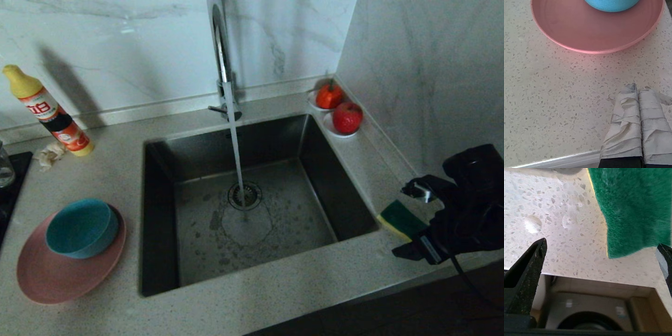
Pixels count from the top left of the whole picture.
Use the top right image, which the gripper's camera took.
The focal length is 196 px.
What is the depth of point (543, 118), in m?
0.255
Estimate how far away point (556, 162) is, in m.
0.249
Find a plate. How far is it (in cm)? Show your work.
Position in the image: (592, 29)
Edges: (535, 22), (657, 22)
Size in the image = 657 - 535 = 122 px
Actual size ≈ 16.4 cm
Distance = focal length × actual size / size in the image = 196 × 16.4 / 122 = 26.3 cm
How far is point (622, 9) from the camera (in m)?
0.289
